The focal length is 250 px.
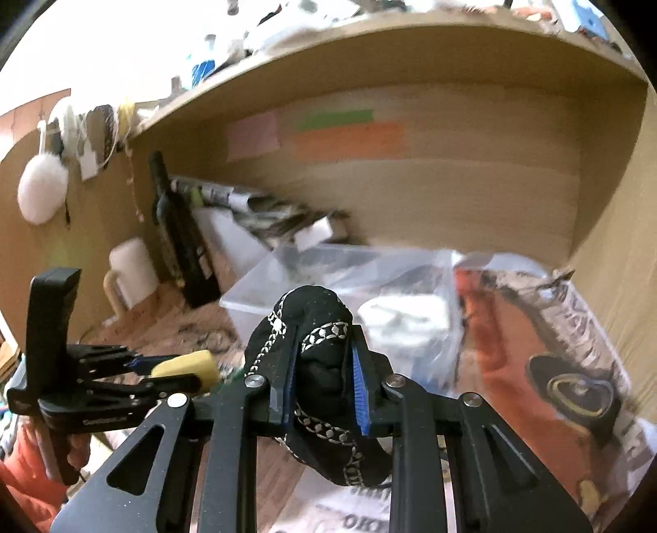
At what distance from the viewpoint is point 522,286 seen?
347 millimetres

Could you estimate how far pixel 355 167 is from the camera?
0.414 meters

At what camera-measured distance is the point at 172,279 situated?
47.2 centimetres

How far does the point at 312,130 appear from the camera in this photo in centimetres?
41.1

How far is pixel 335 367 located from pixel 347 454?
0.036 meters

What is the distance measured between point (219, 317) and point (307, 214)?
0.807 ft

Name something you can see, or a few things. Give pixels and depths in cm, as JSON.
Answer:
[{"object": "white mug", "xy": [131, 274], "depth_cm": 35.8}]

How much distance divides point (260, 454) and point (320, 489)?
0.061 metres

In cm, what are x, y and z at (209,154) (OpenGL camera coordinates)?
(-27.8, 29.0, -53.5)

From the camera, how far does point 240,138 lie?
1.573 ft

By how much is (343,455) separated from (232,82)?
1.120 ft

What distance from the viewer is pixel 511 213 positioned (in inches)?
12.57

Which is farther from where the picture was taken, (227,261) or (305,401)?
(227,261)

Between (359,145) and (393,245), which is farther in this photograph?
(393,245)

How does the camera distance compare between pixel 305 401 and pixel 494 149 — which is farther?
pixel 494 149

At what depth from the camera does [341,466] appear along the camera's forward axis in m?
0.077

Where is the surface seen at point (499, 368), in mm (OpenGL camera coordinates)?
(199, -109, -218)

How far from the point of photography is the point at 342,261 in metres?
0.397
